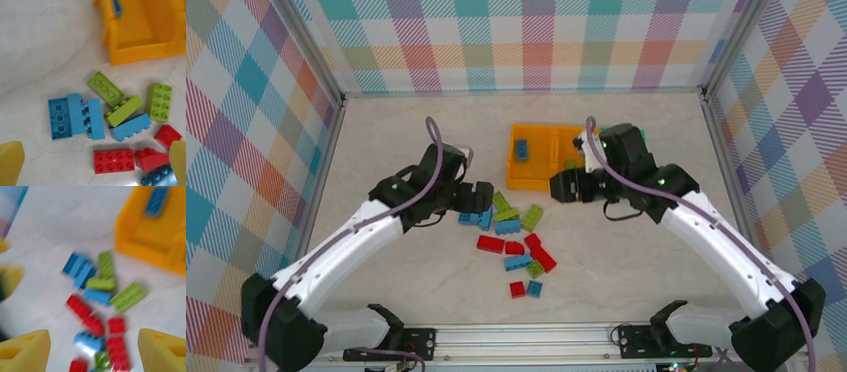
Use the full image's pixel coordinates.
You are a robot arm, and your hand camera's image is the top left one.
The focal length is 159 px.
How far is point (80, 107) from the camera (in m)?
0.25
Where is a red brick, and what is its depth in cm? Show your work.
Pixel: (113, 161)
Edges: (93, 162), (133, 159)
Apparent span = √((133 − 93)² + (162 − 159)²) = 40 px
Physical span ≈ 6.4 cm
Distance = focal length × physical span / apparent span = 159 × 6.4 / 40 = 25.4 cm
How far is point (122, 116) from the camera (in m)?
0.25
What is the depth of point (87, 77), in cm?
29.2
